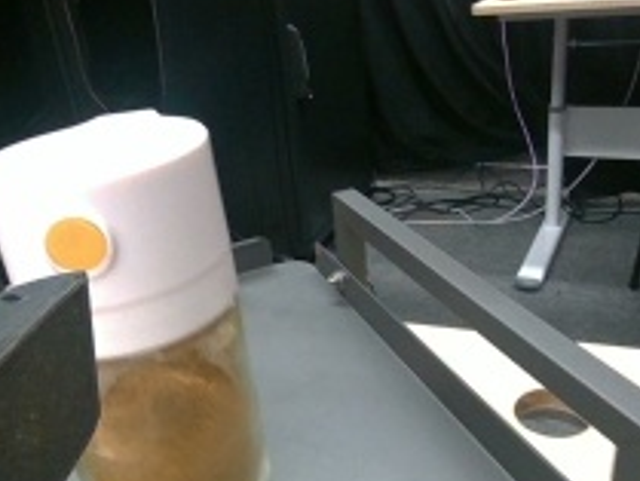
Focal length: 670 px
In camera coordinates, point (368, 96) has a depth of 234.7 centimeters.
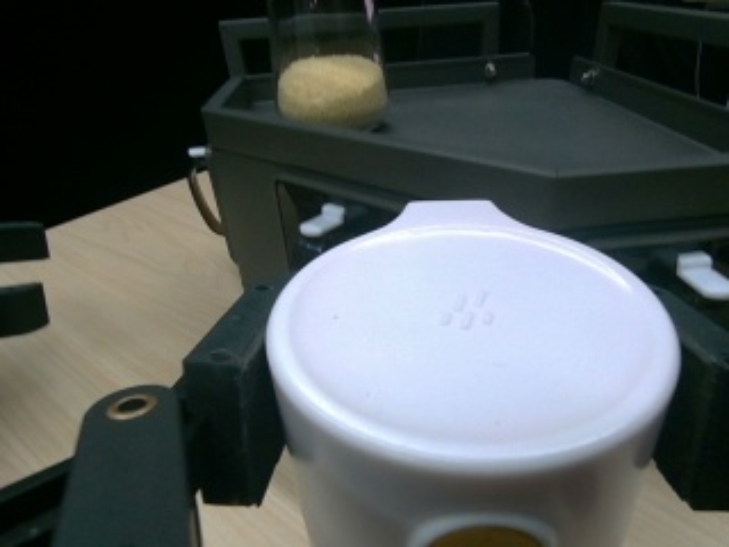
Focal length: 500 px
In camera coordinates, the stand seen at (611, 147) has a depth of 24.3 centimeters.
